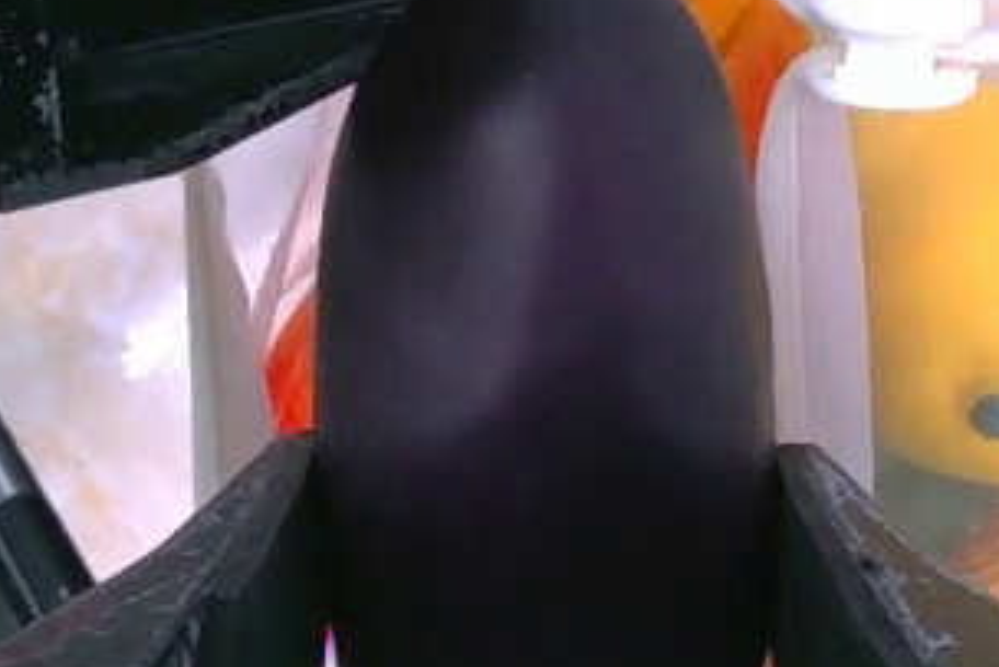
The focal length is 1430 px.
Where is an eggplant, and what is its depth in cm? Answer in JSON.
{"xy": [540, 287], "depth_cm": 11.5}
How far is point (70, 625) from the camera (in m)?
0.093
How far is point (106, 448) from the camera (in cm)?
33.2
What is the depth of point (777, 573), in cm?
13.2
